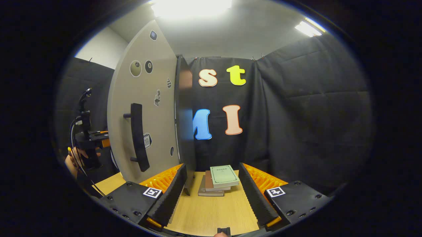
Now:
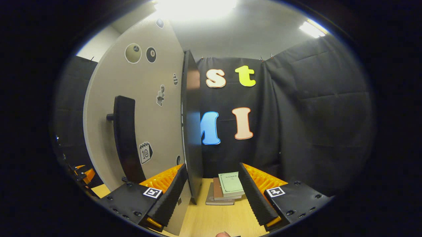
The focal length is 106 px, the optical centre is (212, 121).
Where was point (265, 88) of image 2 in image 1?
[255, 87]
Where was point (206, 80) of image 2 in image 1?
[198, 80]
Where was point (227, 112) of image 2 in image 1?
[218, 109]
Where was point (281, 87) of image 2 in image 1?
[270, 85]
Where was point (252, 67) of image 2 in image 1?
[243, 67]
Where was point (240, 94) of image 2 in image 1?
[230, 92]
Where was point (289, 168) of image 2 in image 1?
[278, 163]
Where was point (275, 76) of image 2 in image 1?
[265, 75]
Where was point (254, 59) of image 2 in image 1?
[246, 59]
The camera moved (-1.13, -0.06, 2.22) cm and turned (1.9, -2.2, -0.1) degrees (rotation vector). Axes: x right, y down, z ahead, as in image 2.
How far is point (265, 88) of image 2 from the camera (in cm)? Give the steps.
In image 1: (255, 87)
Lens distortion: too large to triangulate
Depth by eye ≈ 26.2 cm
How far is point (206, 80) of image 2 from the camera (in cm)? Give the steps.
In image 1: (198, 80)
Lens distortion: too large to triangulate
Depth by eye ≈ 27.6 cm
